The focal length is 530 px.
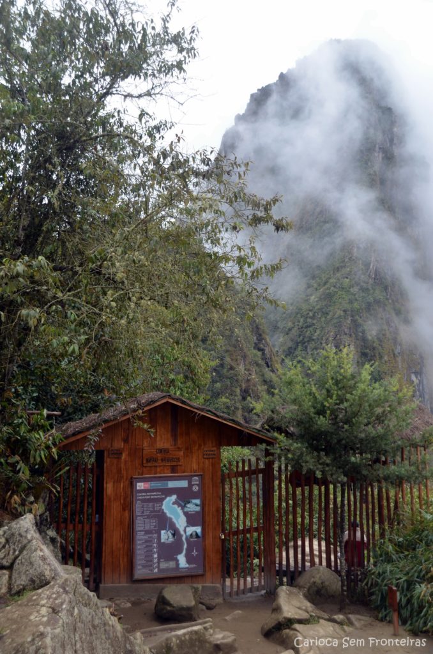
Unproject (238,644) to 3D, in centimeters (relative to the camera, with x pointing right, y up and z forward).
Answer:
(26, -375, 626)

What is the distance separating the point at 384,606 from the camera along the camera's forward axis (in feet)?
23.5

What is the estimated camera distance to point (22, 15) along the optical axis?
24.8 feet

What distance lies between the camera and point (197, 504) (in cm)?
788

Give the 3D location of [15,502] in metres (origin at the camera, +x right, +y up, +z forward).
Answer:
(-2.40, -2.09, 6.32)

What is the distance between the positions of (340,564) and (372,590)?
53 cm

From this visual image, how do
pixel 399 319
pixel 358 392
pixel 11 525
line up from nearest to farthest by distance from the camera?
1. pixel 11 525
2. pixel 358 392
3. pixel 399 319

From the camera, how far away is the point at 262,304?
365 inches

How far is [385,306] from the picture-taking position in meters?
69.7

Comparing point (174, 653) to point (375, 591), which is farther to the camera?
point (375, 591)

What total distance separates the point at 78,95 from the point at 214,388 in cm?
2332

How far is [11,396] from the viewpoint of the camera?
715 cm

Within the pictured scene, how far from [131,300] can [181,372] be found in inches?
403

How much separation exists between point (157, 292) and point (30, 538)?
11.4ft

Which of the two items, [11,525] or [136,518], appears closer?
[11,525]

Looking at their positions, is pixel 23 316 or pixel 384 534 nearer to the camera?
pixel 23 316

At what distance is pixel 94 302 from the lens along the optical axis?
6887 millimetres

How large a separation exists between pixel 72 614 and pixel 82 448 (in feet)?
12.0

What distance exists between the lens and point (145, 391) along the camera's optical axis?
8.99 metres

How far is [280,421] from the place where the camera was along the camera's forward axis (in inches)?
312

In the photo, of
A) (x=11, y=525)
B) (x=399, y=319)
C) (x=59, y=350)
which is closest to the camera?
(x=11, y=525)

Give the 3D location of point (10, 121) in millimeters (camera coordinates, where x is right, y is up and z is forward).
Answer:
(-2621, 2612, 6742)

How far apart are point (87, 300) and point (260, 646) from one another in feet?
15.5
